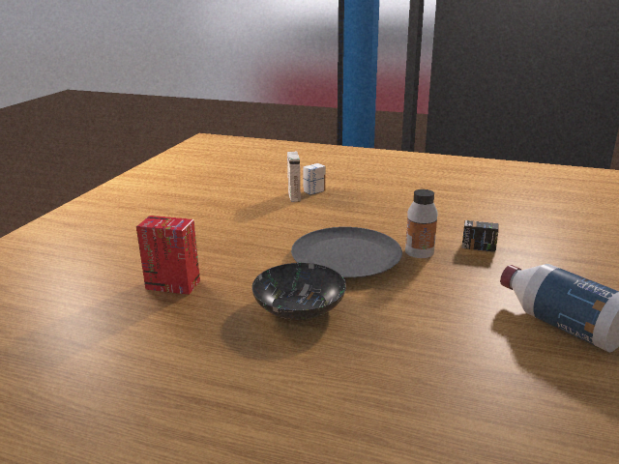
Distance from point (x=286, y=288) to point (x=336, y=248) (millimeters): 144
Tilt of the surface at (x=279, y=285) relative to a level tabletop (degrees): 38
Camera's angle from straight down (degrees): 65
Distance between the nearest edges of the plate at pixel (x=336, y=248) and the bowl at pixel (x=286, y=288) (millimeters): 14
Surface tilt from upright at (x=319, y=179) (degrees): 0
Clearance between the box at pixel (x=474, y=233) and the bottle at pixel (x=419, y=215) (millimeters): 46
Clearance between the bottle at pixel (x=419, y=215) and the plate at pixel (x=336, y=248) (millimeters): 10
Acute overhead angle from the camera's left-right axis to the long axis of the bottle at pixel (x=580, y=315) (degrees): 51
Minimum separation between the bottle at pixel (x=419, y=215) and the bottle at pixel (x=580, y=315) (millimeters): 141
